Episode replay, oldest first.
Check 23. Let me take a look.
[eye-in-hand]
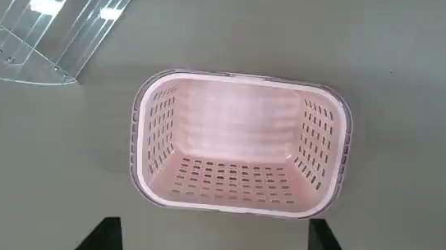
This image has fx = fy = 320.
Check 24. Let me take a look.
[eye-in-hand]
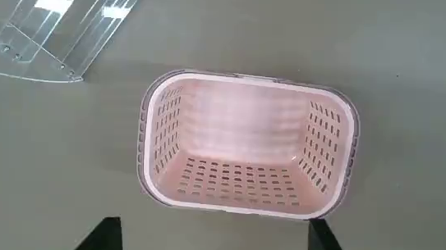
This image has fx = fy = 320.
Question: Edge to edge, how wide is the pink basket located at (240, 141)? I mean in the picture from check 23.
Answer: roughly 7.9 in

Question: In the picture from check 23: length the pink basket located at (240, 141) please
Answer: roughly 11.8 in

